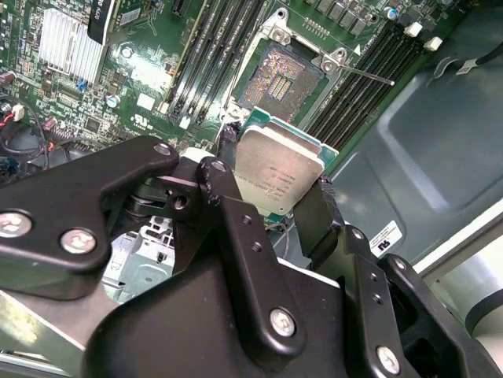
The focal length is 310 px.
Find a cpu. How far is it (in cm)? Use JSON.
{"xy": [279, 177], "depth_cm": 14.9}
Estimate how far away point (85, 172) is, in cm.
7.9
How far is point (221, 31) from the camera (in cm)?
23.6
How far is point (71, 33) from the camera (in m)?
0.232
